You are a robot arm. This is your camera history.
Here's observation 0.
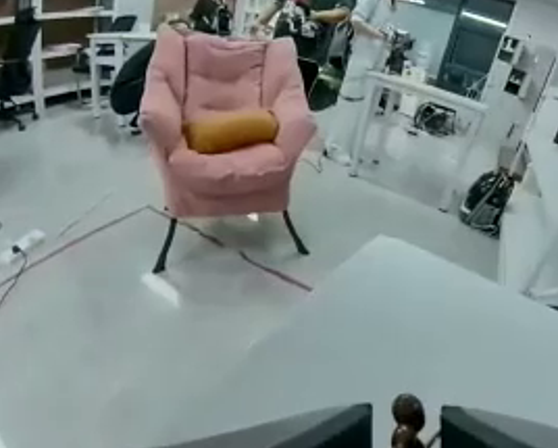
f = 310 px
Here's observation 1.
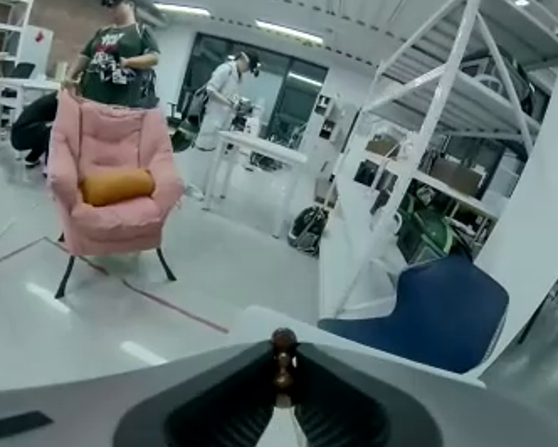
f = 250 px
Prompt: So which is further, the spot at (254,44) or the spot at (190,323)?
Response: spot at (254,44)

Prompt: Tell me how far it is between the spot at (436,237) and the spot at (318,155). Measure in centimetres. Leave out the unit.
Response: 460

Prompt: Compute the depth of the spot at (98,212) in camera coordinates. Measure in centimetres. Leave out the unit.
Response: 104

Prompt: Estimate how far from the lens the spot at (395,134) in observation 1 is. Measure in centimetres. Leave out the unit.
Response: 187

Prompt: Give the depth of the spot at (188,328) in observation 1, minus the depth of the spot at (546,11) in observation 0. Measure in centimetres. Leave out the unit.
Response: -194

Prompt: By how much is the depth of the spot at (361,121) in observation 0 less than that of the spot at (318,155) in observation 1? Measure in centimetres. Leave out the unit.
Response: 310

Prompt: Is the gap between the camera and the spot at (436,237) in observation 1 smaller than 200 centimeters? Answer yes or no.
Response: Yes

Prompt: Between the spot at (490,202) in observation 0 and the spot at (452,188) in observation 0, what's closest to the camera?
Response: spot at (490,202) in observation 0

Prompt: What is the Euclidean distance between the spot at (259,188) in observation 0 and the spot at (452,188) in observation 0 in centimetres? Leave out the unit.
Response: 157

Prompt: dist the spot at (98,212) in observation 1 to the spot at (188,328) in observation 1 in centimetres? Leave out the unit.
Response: 72

